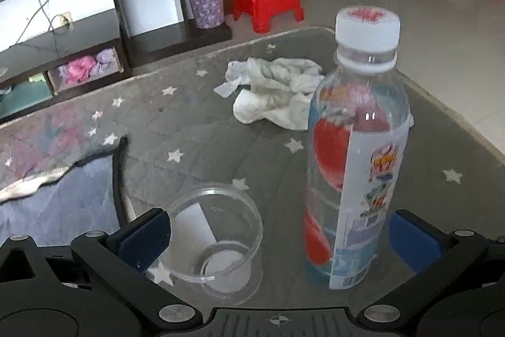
Does the width of the bottle at (360, 111) exceed 3 cm? (yes/no)
=> yes
nearer the camera? the bottle at (360, 111) or the white rag
Answer in a sentence.
=> Of the white rag and the bottle at (360, 111), the one nearer the lens is the bottle.
Give me the direct distance from the grey cloth at (72, 206) to the bottle at (360, 111). Roughly is fine. Answer in a sentence.
=> The bottle at (360, 111) lies at a distance from the grey cloth at (72, 206) of about 36 cm.
